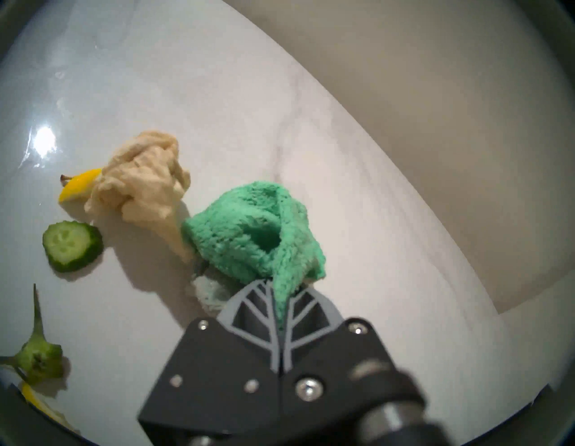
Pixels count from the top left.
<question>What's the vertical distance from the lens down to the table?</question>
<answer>126 mm</answer>
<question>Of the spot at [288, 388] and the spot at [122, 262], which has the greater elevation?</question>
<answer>the spot at [288, 388]</answer>
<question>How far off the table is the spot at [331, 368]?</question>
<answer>80 mm</answer>
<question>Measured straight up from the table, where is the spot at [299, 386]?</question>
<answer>76 mm</answer>
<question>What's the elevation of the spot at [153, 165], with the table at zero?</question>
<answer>45 mm</answer>
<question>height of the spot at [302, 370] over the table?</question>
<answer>76 mm</answer>
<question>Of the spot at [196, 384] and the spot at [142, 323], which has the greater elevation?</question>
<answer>the spot at [196, 384]</answer>
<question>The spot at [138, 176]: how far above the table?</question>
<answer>41 mm</answer>
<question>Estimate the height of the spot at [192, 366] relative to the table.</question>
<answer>57 mm</answer>
